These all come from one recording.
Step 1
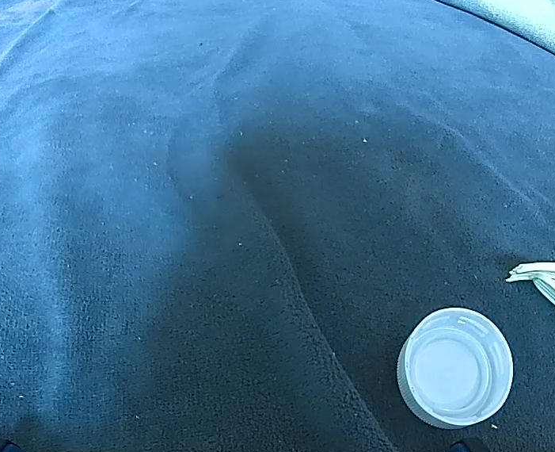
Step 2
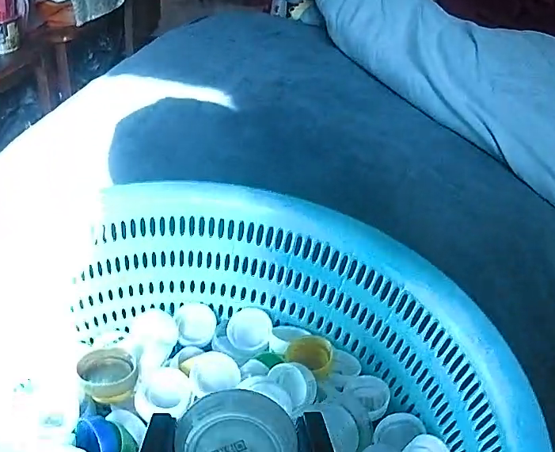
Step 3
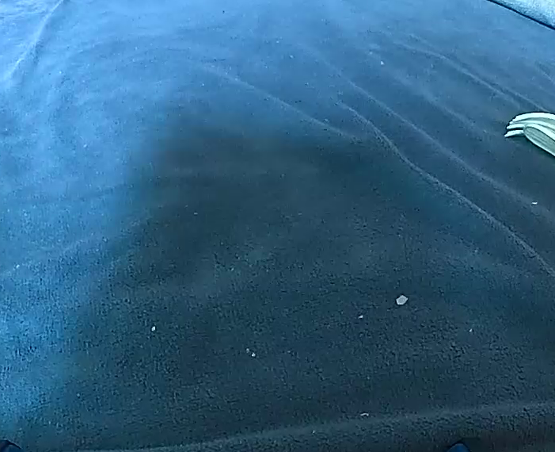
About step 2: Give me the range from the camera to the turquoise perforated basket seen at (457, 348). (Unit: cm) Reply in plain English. The photo places the turquoise perforated basket seen at (457, 348) at a depth of 23.5 cm.
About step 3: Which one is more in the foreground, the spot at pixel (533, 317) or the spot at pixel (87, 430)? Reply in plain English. Of the spot at pixel (87, 430) and the spot at pixel (533, 317), the one nearer the lens is the spot at pixel (87, 430).
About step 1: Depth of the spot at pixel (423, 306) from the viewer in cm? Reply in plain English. The spot at pixel (423, 306) lies at roughly 12.8 cm from the camera.
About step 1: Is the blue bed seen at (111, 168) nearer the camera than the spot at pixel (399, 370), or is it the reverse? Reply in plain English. Looking at the blue bed seen at (111, 168) and the spot at pixel (399, 370), the camera sits closer to the spot at pixel (399, 370).
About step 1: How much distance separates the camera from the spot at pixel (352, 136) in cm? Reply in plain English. The spot at pixel (352, 136) lies at roughly 18.5 cm from the camera.
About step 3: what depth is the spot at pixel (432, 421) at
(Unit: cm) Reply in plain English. The distance between the camera and the spot at pixel (432, 421) comes out to 10.6 cm.
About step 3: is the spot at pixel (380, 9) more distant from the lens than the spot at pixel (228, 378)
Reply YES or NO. YES
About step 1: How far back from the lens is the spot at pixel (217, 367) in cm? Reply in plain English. From where the picture was taken, the spot at pixel (217, 367) is about 11.4 cm away.
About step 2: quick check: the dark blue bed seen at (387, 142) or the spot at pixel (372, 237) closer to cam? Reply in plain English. In the depth comparison of the dark blue bed seen at (387, 142) and the spot at pixel (372, 237), the closer one is the spot at pixel (372, 237).
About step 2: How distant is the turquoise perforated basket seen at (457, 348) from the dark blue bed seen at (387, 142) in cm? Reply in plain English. The estimated distance from the turquoise perforated basket seen at (457, 348) to the dark blue bed seen at (387, 142) is 49.1 cm.
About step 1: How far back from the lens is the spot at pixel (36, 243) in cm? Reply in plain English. The spot at pixel (36, 243) has a depth from the camera of 14.3 cm.
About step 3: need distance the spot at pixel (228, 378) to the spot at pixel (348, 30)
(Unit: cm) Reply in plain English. Measured point to point, the spot at pixel (228, 378) and the spot at pixel (348, 30) are 22.5 cm apart.
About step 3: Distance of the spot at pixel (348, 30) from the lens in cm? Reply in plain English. The distance between the camera and the spot at pixel (348, 30) comes out to 27.0 cm.
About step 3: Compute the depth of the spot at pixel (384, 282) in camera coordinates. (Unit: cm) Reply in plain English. The spot at pixel (384, 282) lies at roughly 13.6 cm from the camera.
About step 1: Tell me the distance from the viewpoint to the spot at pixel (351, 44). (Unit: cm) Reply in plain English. The distance between the camera and the spot at pixel (351, 44) comes out to 25.1 cm.
